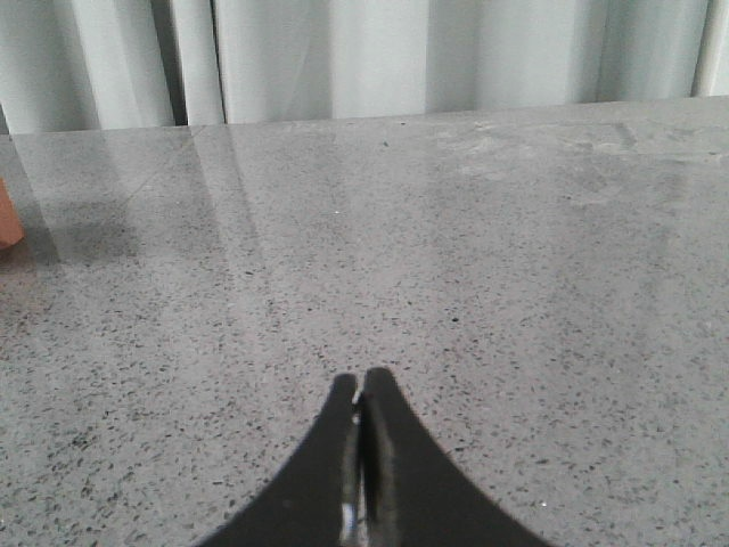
Let me know the depth of point (644, 454).
[A] 0.045m
[B] 0.095m
[C] 0.202m
[D] 0.429m
=> [C] 0.202m
Let me know the depth of point (220, 47).
[A] 0.068m
[B] 0.300m
[C] 0.632m
[D] 0.142m
=> [C] 0.632m
Let me know the depth of point (696, 189).
[A] 0.224m
[B] 0.122m
[C] 0.411m
[D] 0.066m
=> [C] 0.411m
Let me know the depth of point (122, 210).
[A] 0.459m
[B] 0.649m
[C] 0.325m
=> [A] 0.459m
Let me know the depth of point (519, 91).
[A] 1.027m
[B] 0.651m
=> [B] 0.651m
